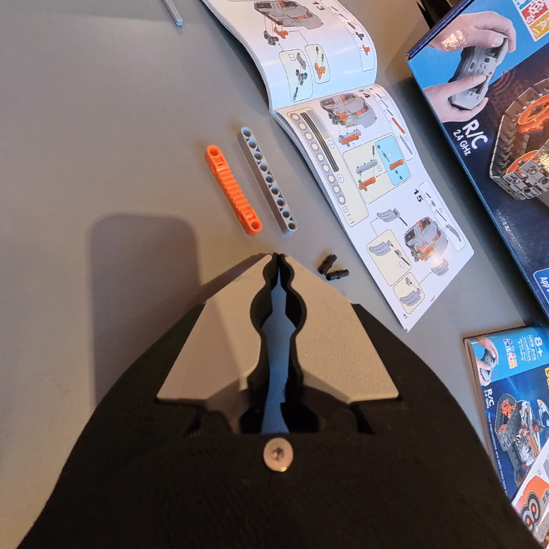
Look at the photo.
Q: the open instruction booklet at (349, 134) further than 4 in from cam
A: Yes
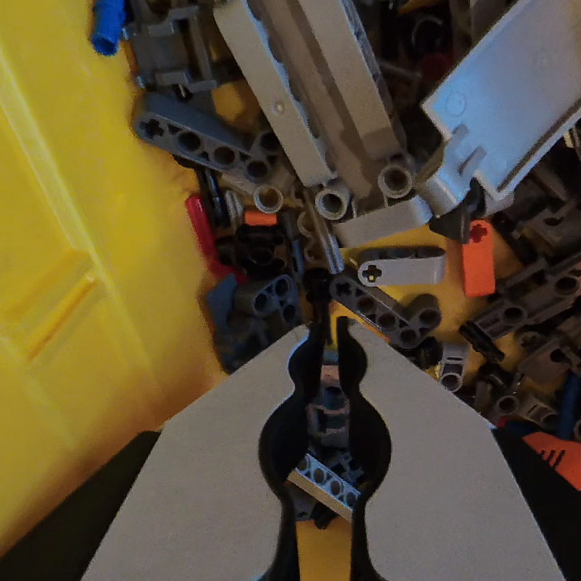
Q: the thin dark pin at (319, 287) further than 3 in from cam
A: Yes
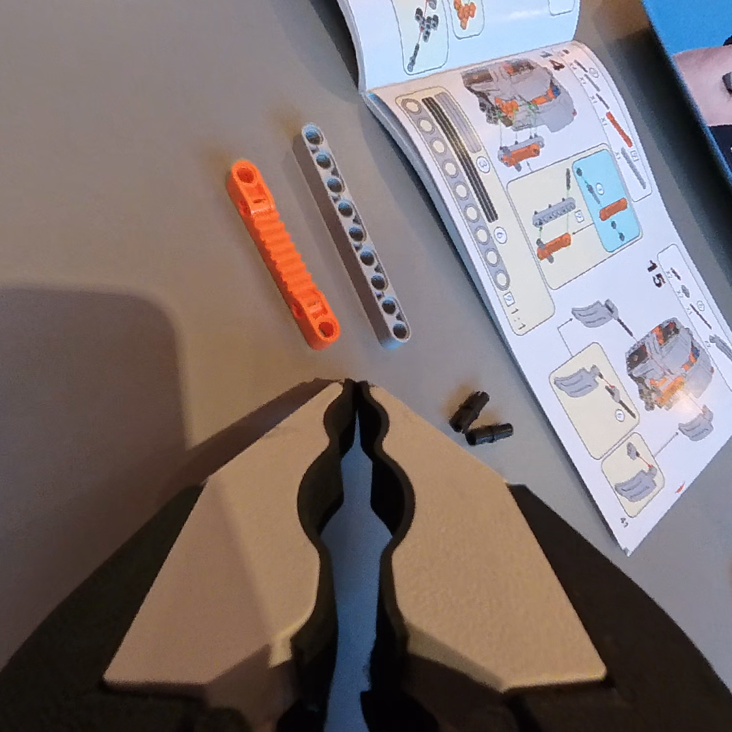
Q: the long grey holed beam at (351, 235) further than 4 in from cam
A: Yes
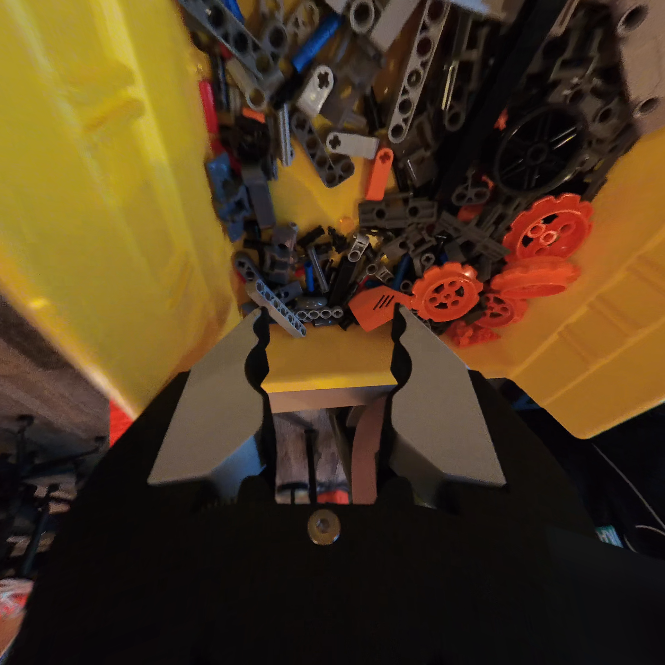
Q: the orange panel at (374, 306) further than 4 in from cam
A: Yes
